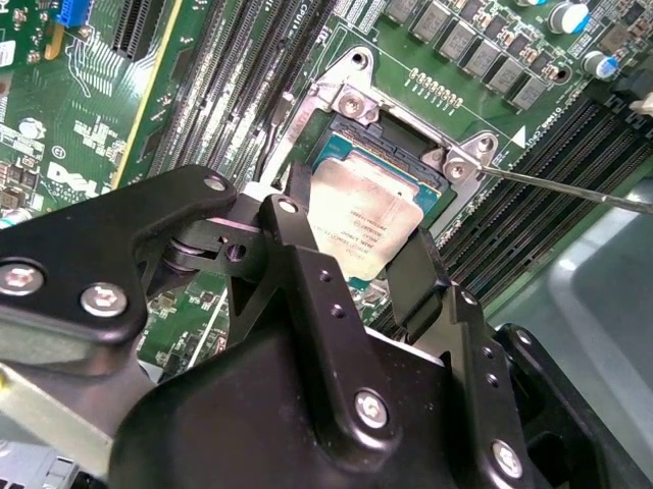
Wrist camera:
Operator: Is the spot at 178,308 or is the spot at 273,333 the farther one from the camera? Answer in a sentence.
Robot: It would be the spot at 178,308.
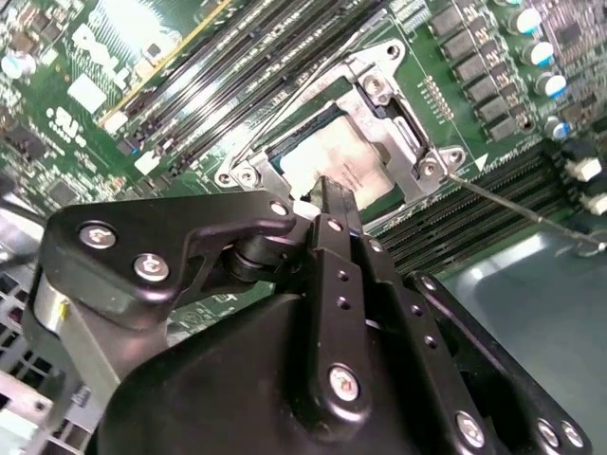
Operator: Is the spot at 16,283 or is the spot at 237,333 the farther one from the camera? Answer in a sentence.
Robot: It would be the spot at 16,283.
